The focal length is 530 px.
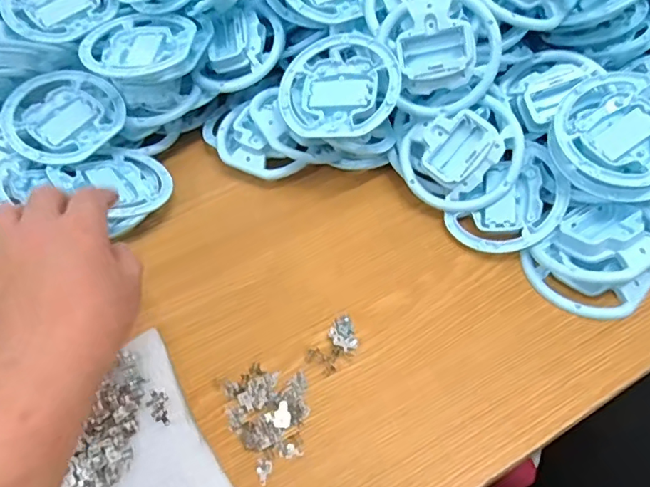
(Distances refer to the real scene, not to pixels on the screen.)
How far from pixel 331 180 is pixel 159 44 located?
0.206m

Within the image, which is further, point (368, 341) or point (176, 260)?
point (176, 260)

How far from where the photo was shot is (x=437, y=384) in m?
0.383

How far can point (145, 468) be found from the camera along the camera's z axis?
13.85 inches

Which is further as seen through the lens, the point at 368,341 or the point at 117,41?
the point at 117,41

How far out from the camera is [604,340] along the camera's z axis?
396 mm

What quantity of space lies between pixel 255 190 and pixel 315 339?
184 millimetres

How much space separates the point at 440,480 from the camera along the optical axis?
0.342 meters

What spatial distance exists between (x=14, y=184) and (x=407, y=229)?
34.8 cm

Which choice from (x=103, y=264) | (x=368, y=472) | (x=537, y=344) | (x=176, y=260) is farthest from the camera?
(x=176, y=260)

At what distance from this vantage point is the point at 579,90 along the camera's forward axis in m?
0.439

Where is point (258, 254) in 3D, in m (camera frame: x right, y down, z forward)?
(-0.060, 0.010, 0.475)

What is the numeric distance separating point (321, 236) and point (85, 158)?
23.1cm

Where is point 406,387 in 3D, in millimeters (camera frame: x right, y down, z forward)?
(59, 105, 383)

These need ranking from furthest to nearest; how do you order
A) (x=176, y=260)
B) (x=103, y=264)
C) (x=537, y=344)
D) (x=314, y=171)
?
(x=314, y=171) → (x=176, y=260) → (x=537, y=344) → (x=103, y=264)

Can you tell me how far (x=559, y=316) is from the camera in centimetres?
41.4

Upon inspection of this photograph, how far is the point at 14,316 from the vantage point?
277 mm

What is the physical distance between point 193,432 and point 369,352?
0.139 meters

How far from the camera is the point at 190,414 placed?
37.8 centimetres

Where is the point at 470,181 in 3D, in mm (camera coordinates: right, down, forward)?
(127, -54, 457)

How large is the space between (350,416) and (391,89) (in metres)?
0.264

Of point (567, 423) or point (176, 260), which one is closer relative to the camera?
point (567, 423)

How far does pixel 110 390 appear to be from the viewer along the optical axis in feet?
1.265
